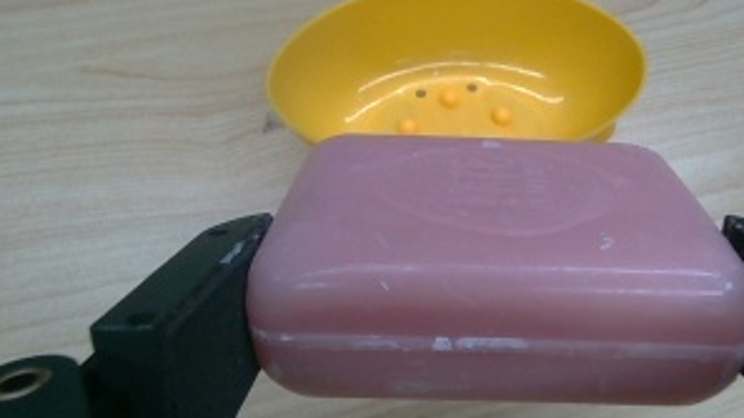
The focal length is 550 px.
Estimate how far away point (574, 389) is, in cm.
7.6
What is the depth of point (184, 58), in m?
0.235
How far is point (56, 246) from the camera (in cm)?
19.5
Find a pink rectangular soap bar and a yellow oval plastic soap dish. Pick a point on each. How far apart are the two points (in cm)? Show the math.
Pink rectangular soap bar: pixel (499, 271), depth: about 7.3 cm
Yellow oval plastic soap dish: pixel (457, 63), depth: about 21.2 cm
Gap in the image plane: about 6.6 cm
Depth gap = 21.2 - 7.3 = 13.9 cm
Total distance = sqrt(gap in the image plane^2 + depth gap^2) = sqrt(6.6^2 + 13.9^2) = 15.4 cm
